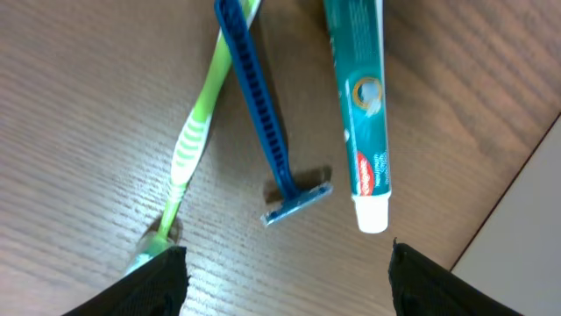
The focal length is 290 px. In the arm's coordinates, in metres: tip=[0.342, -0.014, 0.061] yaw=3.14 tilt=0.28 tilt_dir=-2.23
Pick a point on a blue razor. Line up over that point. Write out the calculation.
Blue razor: at (299, 198)
Spot straight below the gripper: (259, 187)
Error right in the picture ≈ 0.022 m
Error up in the picture ≈ -0.005 m
Picture right, in the arm's axes = (cos(yaw), sin(yaw)) = (cos(3.14), sin(3.14)) = (-1.000, 0.002)
Picture up, in the arm's axes = (-sin(yaw), cos(yaw)) = (-0.002, -1.000)
Move = error right × picture right + error up × picture up = 0.022 × (-1.000, 0.002) + (-0.005) × (-0.002, -1.000) = (-0.022, 0.005) m
New position = tip + move = (0.342, -0.014) + (-0.022, 0.005) = (0.320, -0.009) m
Length of the move = √((-0.022)² + 0.005²) = 0.023 m
Lined up before the move (within 0.02 m)? 0.023 ≥ 0.02, so no
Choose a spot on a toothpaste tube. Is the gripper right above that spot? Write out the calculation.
Toothpaste tube: at (353, 14)
Spot straight below the gripper: (259, 187)
Error right in the picture ≈ 0.045 m
Error up in the picture ≈ 0.091 m
Picture right, in the arm's axes = (cos(yaw), sin(yaw)) = (cos(3.14), sin(3.14)) = (-1.000, 0.002)
Picture up, in the arm's axes = (-sin(yaw), cos(yaw)) = (-0.002, -1.000)
Move = error right × picture right + error up × picture up = 0.045 × (-1.000, 0.002) + 0.091 × (-0.002, -1.000) = (-0.045, -0.091) m
New position = tip + move = (0.342, -0.014) + (-0.045, -0.091) = (0.297, -0.105) m
Length of the move = √((-0.045)² + (-0.091)²) = 0.102 m
Lined up (within 0.02 m)? 0.102 ≥ 0.02, so no
